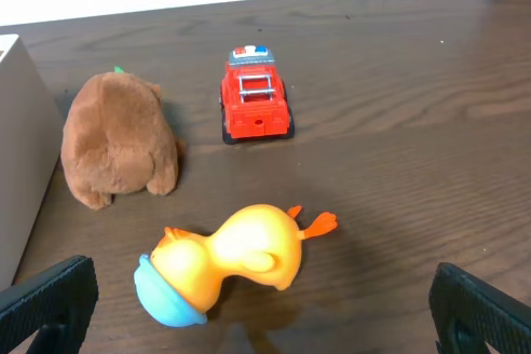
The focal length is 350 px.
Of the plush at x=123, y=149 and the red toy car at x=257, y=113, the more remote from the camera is the red toy car.
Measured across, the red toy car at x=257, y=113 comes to 0.057m.
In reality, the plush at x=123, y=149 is 0.078m wide.
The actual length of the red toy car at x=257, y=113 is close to 0.084m.
